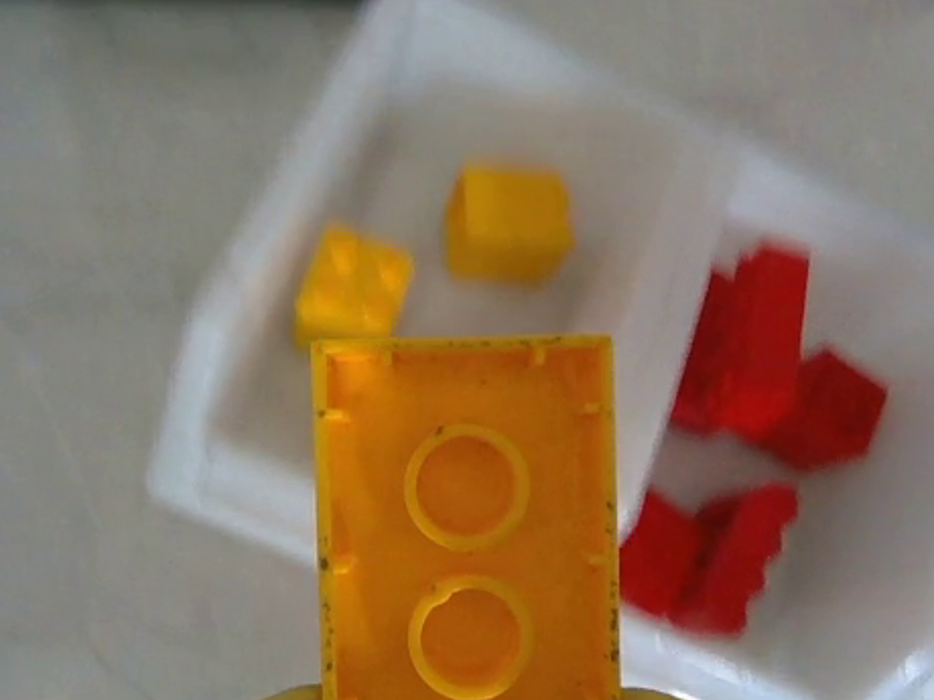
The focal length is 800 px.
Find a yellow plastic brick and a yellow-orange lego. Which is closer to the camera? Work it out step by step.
Yellow plastic brick: at (510, 232), depth ~ 29.1 cm
Yellow-orange lego: at (356, 281), depth ~ 26.2 cm
Depths: 26.2 < 29.1
Closer: yellow-orange lego
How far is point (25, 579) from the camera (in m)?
0.252
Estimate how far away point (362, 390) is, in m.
0.082
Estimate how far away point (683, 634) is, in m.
0.278
